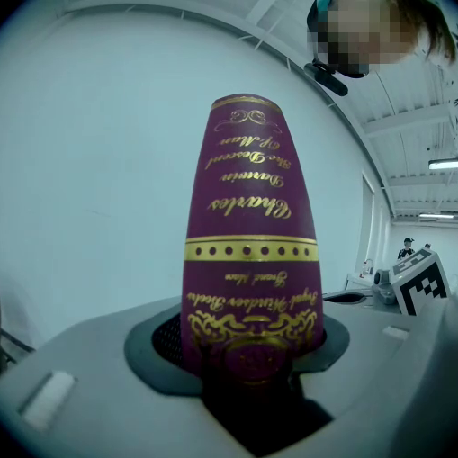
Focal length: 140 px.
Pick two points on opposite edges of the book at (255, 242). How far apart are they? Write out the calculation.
Actual span ≈ 7.3 cm
Edges: (185, 242), (316, 242)
Apparent span = 316 - 185 = 131 px
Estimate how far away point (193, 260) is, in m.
0.07
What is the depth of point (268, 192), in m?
0.07
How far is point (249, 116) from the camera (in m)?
0.08
